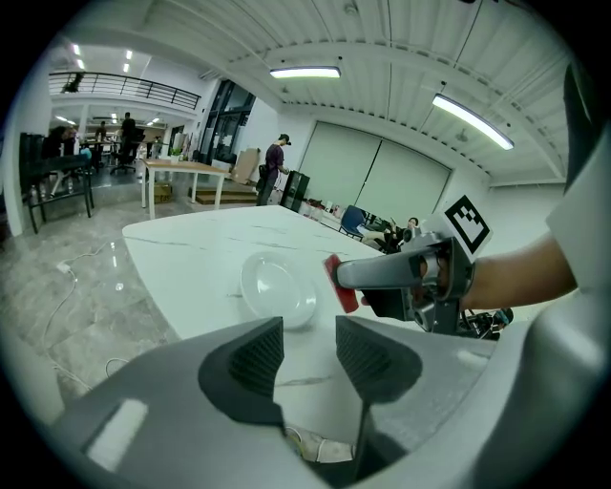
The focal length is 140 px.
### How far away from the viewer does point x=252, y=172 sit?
156.3 inches

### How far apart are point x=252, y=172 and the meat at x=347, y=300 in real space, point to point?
187.9 inches

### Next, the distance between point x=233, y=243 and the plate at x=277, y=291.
6.8 inches

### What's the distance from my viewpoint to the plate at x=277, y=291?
9.0 inches

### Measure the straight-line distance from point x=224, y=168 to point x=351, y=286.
206.3 inches

